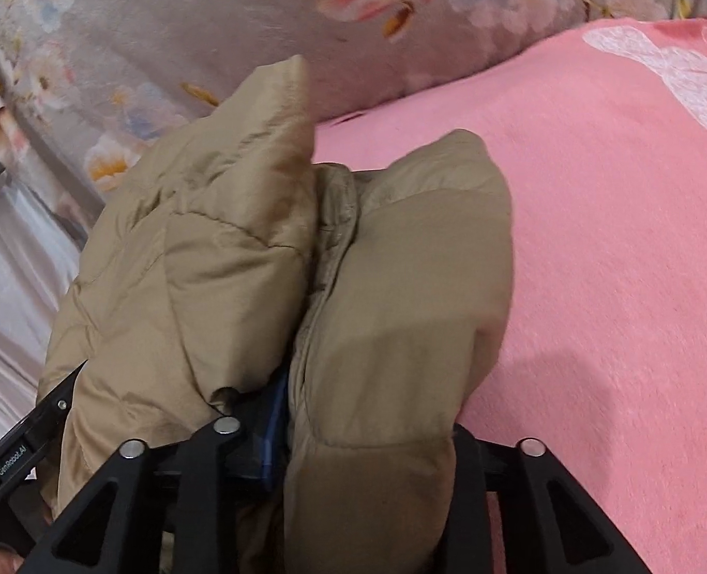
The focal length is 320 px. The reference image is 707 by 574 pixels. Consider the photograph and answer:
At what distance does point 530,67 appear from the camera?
0.252m

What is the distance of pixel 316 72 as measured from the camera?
1.122 ft

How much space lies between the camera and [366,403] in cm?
8.1

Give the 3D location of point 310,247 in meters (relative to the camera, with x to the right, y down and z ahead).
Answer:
(-0.015, -0.013, 0.109)

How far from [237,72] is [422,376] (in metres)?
0.436

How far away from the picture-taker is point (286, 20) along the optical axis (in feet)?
0.882

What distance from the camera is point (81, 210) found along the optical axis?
0.467 metres

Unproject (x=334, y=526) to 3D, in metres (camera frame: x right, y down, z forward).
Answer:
(-0.004, 0.059, 0.063)

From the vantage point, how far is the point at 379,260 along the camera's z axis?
0.109m

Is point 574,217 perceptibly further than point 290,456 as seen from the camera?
Yes

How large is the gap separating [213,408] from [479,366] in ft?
0.275

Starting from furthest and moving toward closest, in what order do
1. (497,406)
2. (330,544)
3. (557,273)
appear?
(557,273) > (497,406) > (330,544)

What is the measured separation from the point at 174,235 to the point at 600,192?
21.0cm

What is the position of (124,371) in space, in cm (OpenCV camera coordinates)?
(-7.8, 2.9, 8.7)

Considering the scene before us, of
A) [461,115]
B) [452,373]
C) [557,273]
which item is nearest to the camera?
[452,373]

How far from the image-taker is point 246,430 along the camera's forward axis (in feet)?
0.262

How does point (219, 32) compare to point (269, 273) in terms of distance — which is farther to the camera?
point (219, 32)

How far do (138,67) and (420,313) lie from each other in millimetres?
508

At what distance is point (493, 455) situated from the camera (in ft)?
0.247

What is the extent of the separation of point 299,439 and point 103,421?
72 mm

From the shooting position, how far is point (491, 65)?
0.324 m

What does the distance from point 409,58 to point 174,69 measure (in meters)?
0.320

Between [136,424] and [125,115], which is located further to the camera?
[125,115]
